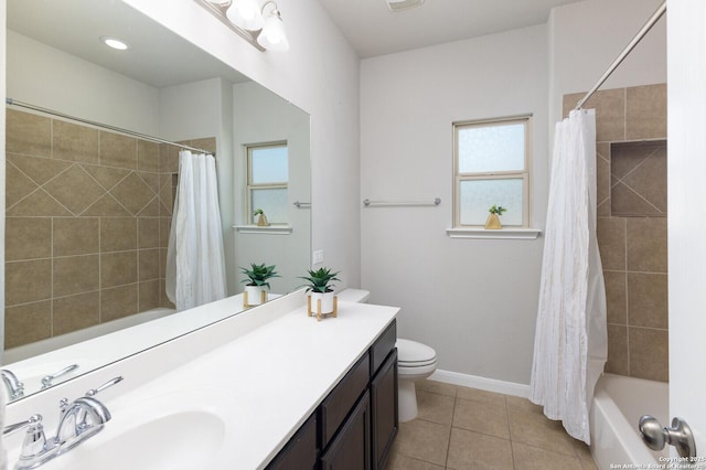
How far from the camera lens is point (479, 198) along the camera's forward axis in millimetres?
2584

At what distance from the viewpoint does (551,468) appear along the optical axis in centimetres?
171

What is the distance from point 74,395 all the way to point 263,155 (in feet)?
3.81

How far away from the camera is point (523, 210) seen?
246 centimetres

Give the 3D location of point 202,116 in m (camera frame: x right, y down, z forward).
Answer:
(-0.60, -0.47, 1.25)

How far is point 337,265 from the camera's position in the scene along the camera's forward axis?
238 cm

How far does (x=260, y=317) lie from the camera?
154 cm

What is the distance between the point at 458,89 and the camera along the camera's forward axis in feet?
8.26

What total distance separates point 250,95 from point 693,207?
157 centimetres

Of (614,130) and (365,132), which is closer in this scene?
(614,130)

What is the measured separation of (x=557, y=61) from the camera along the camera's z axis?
215cm

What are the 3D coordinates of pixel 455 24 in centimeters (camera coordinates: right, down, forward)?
(74, -153, 230)

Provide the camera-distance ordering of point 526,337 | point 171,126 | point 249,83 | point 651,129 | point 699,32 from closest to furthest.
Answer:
point 699,32
point 171,126
point 249,83
point 651,129
point 526,337

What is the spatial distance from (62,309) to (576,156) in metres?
2.38

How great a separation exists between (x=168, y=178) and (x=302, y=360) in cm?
81

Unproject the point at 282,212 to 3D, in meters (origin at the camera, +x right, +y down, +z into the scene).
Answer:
(-0.38, -0.12, 1.72)

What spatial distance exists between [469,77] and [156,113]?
227cm

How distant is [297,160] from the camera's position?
1.85 metres

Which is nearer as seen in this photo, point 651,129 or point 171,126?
point 171,126

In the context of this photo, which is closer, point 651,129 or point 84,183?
point 84,183

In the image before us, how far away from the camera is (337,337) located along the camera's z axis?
1401mm

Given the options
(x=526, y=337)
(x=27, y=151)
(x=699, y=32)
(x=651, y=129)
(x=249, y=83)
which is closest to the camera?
(x=699, y=32)

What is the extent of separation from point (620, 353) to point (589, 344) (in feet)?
1.38
